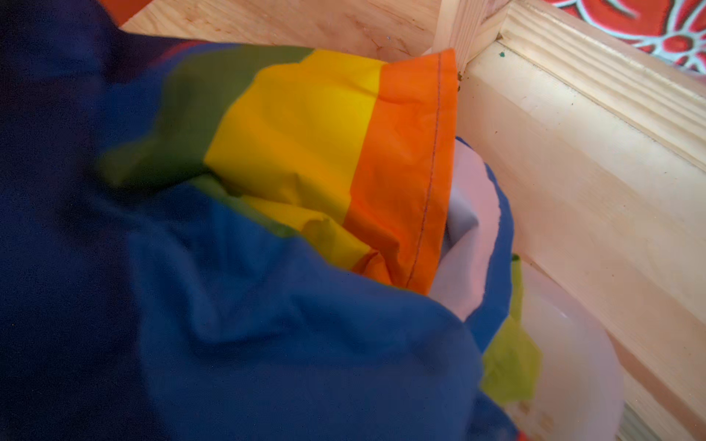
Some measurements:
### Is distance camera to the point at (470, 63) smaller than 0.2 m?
No.

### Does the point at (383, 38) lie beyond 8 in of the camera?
Yes.

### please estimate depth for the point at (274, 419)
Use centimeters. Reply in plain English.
The point at (274, 419) lies at roughly 6.0 cm from the camera.

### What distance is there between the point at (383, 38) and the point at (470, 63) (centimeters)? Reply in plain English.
Measured point to point, the point at (383, 38) and the point at (470, 63) are 12.3 cm apart.

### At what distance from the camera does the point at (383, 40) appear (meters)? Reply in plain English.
Looking through the camera, the point at (383, 40) is about 0.347 m away.

